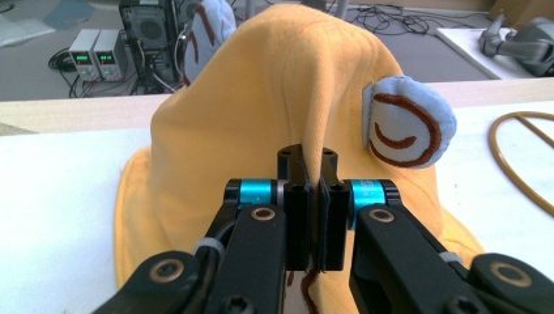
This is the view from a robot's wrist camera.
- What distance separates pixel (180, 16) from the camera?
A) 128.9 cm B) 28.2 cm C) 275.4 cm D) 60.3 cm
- A
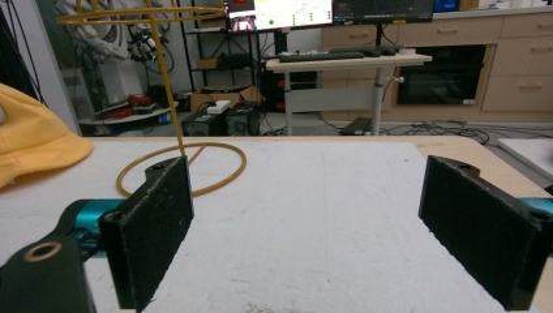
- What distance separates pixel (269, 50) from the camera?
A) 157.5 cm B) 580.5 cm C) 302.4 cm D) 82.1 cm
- C
